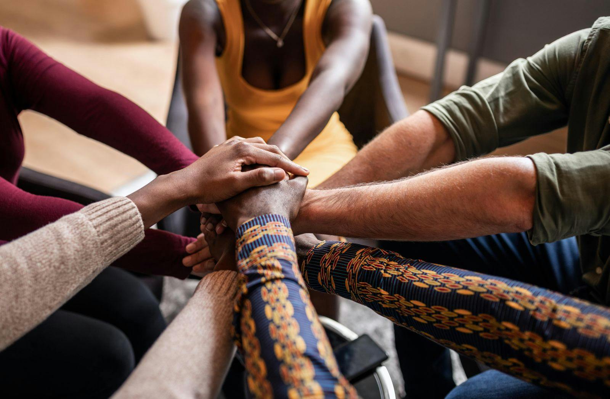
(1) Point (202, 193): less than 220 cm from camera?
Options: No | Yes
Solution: Yes
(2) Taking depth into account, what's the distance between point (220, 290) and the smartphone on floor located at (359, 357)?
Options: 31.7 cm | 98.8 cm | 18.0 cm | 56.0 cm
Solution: 31.7 cm
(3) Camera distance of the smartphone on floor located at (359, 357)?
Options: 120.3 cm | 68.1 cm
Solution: 120.3 cm
